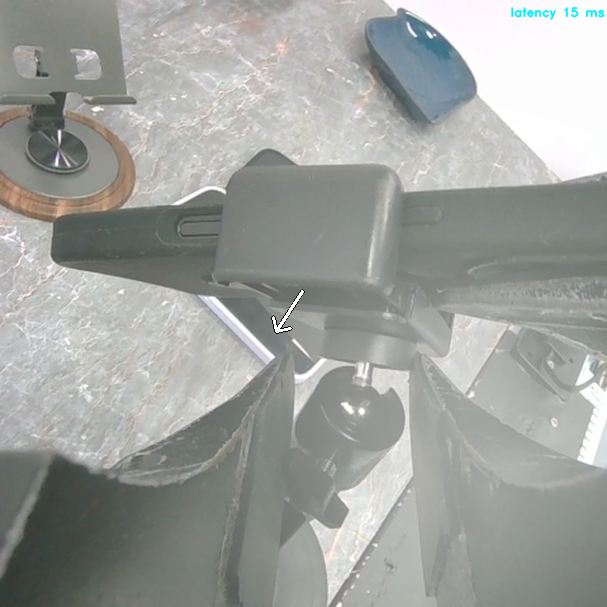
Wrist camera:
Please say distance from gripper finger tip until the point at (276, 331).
0.192 m
